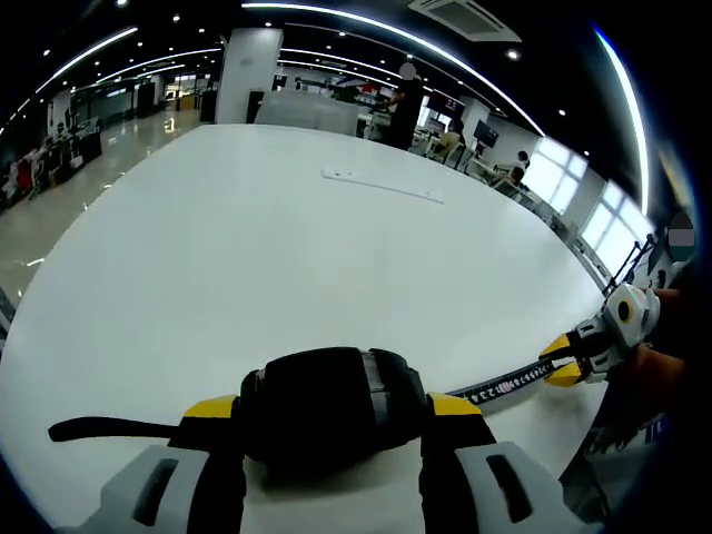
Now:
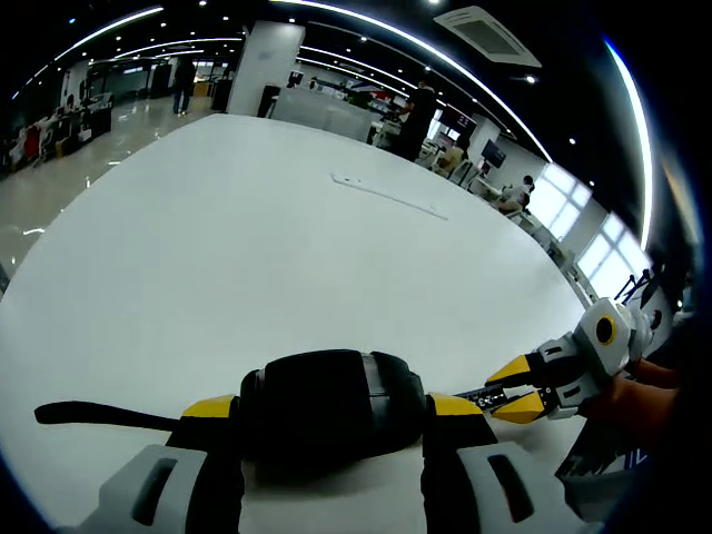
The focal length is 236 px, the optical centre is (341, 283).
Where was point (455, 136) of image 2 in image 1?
[446, 120]
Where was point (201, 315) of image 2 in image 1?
[199, 323]
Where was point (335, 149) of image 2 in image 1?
[325, 146]
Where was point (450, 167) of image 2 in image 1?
[444, 152]
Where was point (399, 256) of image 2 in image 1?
[396, 245]
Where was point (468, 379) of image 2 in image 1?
[477, 365]
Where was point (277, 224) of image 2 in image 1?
[269, 226]
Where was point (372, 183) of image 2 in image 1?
[364, 175]
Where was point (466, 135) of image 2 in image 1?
[457, 118]
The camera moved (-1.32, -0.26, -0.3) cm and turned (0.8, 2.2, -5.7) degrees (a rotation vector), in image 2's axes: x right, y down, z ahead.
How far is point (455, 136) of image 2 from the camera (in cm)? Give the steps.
Same point in image 1: (446, 120)
Lens distortion: too large to triangulate
Depth by eye ≈ 310.9 cm
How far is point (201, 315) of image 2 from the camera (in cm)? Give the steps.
Same point in image 1: (199, 323)
Lens distortion: too large to triangulate
Depth by eye ≈ 15.9 cm
